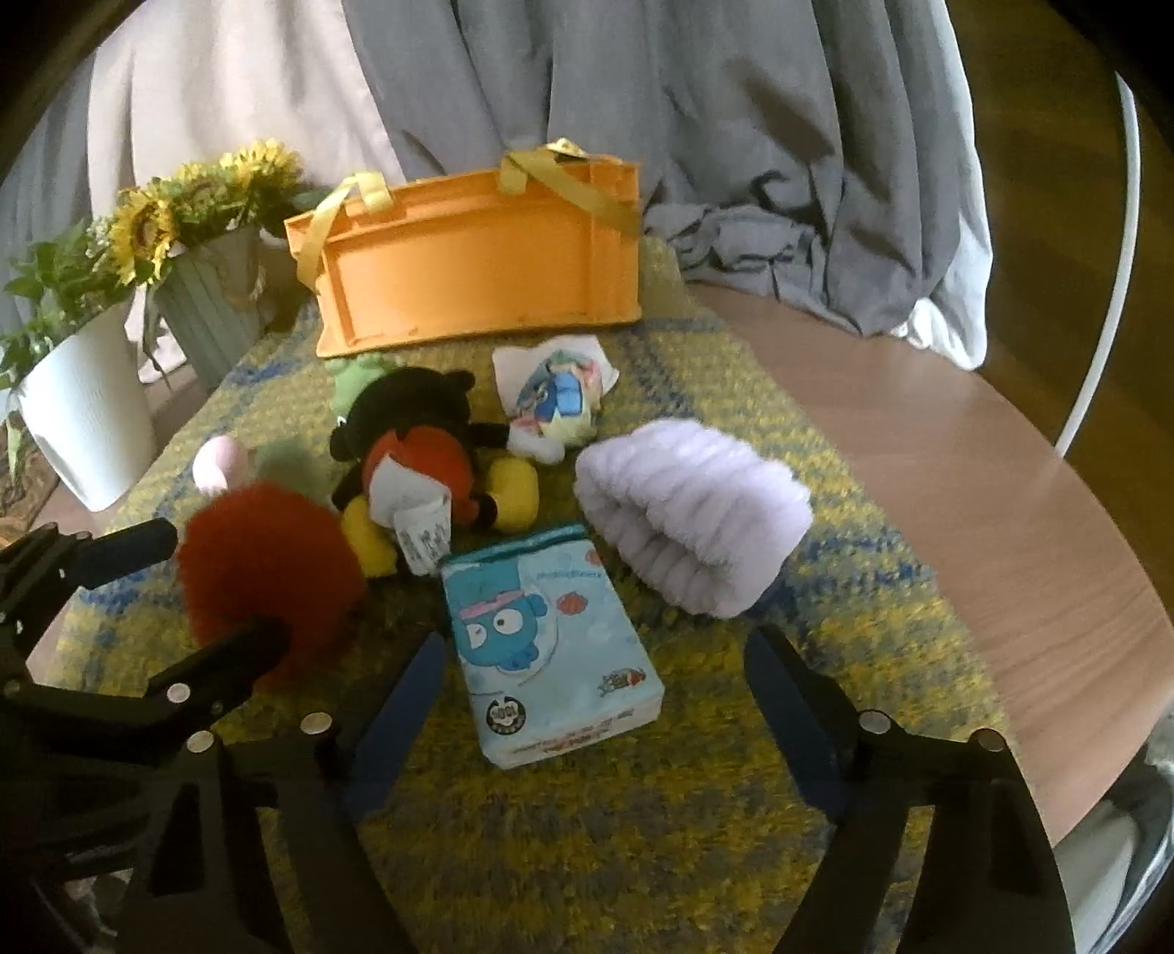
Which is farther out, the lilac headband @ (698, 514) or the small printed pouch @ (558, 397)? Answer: The small printed pouch.
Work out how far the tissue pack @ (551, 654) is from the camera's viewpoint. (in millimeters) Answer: Looks like 118 millimeters.
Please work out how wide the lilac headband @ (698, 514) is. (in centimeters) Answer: Just about 8.0 centimeters.
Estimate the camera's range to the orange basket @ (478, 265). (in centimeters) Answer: About 30.7 centimeters.
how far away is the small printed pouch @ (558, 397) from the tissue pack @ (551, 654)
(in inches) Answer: That's roughly 5.0 inches.
